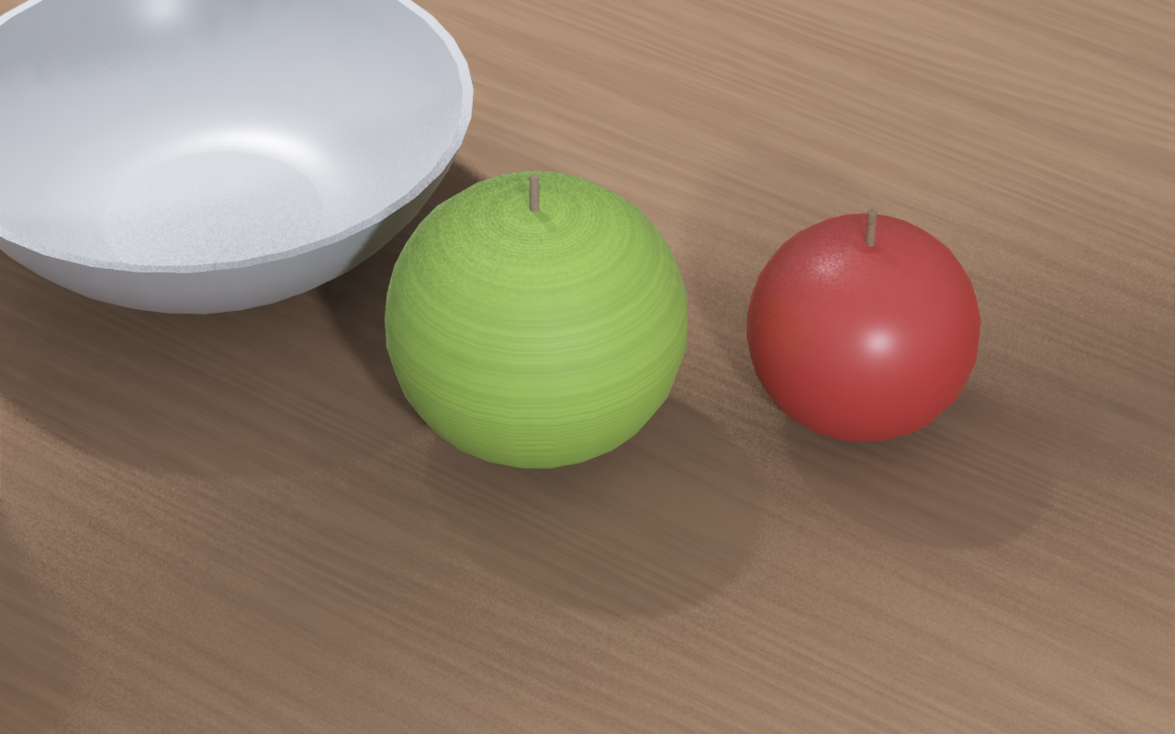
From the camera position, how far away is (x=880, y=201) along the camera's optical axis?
32.18 inches

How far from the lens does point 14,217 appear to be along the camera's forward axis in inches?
30.90

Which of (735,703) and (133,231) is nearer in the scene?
(735,703)

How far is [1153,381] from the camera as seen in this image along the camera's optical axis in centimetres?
75.6

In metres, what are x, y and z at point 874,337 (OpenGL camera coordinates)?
(0.073, 0.008, -0.699)

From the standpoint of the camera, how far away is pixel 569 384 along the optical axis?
685 mm

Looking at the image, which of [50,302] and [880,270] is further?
[50,302]

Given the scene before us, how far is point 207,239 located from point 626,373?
0.165 metres

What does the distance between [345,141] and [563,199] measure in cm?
14.4

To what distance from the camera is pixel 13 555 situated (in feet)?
2.315

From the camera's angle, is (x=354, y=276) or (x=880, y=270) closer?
(x=880, y=270)

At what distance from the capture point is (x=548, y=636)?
0.684 meters

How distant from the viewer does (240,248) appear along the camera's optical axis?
79.5 centimetres

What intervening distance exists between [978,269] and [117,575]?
10.31 inches

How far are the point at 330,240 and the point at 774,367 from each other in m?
0.122

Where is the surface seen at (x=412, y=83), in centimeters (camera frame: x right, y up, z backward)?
(-5.2, 8.4, -81.4)

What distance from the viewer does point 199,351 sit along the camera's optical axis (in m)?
0.766
